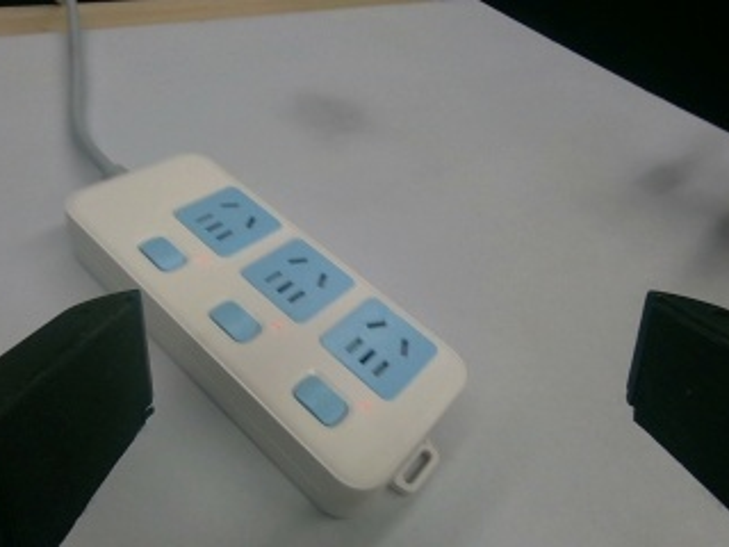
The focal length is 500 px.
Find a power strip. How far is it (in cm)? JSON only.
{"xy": [324, 370], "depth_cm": 17.2}
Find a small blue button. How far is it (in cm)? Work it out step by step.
Location: (322, 402)
Endpoints: (300, 382), (341, 419)
Size in the image = √((341 - 300)² + (419 - 382)²) = 55 px
Real size ≈ 1.8 cm
Distance from the camera = focal length · real size / size in the image = 500 · 1.8 / 55 = 16.4 cm
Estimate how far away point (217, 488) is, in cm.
16.5
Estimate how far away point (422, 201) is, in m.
0.302
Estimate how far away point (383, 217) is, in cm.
28.3
